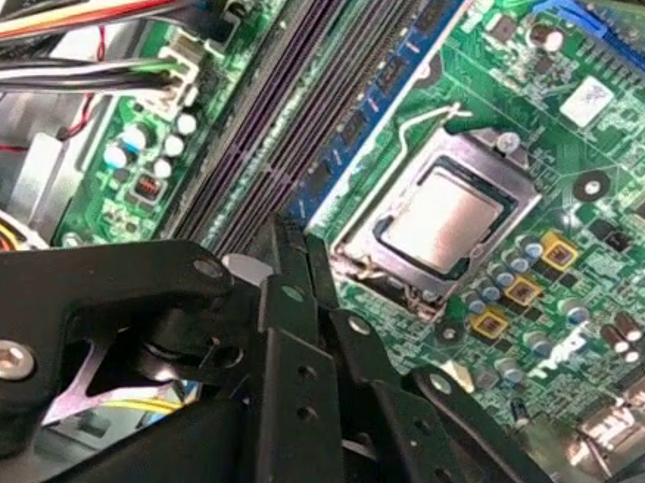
As far as I can tell, the motherboard is 19.1 centimeters from the camera.
The length of the CPU socket is about 7.1 centimeters.
The distance between the lens and the CPU socket is 20.6 centimeters.
